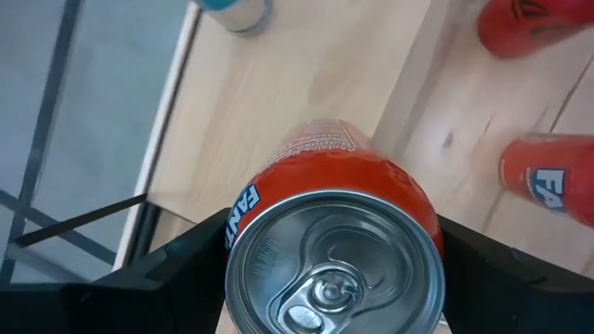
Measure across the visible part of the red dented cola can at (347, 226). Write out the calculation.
Real size ≈ 5.5 cm
Edge pixels: (226, 226), (438, 226)
Size in the image = 438 − 226 = 212 px
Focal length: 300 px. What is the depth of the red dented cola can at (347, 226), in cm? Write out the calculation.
Depth = focal length × real size / size in the image = 300 × 5.5 / 212 = 7.8 cm
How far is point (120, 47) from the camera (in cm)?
127.8
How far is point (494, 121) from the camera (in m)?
0.30
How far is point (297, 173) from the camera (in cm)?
7.7
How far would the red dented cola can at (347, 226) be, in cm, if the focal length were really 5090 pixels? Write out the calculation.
Depth = focal length × real size / size in the image = 5090 × 5.5 / 212 = 132.1 cm
